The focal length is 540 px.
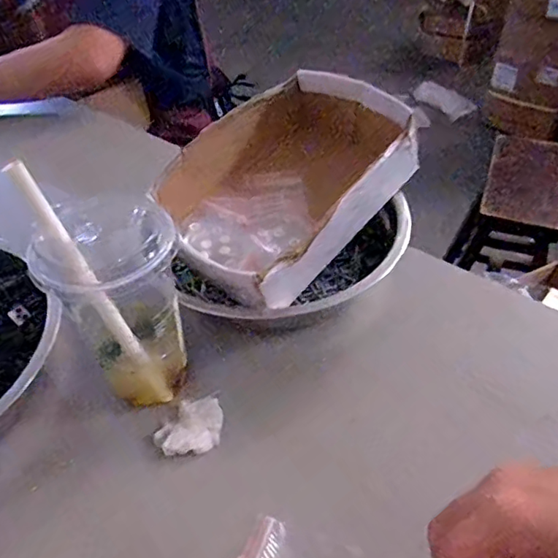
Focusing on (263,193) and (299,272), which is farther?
(263,193)

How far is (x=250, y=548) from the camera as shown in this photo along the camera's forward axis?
1.168ft

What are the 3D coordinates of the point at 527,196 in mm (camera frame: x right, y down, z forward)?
(498, -165, 1086)

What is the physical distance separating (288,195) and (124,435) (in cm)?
26.1

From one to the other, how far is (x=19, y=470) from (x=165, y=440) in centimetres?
10.9

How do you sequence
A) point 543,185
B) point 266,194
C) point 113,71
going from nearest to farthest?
point 266,194, point 113,71, point 543,185

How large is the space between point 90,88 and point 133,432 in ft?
1.929

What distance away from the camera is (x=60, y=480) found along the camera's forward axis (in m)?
0.409

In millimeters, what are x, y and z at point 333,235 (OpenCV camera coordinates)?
(46, -37, 457)

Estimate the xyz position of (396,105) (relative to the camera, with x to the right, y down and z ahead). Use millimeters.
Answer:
(106, -156, 489)

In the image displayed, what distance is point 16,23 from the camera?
2.583 feet

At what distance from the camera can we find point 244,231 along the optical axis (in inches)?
19.80

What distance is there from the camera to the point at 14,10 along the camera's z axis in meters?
0.771

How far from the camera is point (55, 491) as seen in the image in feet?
1.328

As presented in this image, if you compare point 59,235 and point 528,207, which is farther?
point 528,207

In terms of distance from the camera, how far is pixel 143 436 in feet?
1.422

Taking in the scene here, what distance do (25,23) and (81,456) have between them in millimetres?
658

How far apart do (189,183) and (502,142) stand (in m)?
0.792

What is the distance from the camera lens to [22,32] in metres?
0.802

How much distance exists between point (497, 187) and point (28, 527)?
1055 mm

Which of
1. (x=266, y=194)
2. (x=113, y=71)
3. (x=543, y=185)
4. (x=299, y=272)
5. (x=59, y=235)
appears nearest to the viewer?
(x=59, y=235)

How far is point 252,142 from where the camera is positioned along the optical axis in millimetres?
535

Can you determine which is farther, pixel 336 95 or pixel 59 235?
pixel 336 95
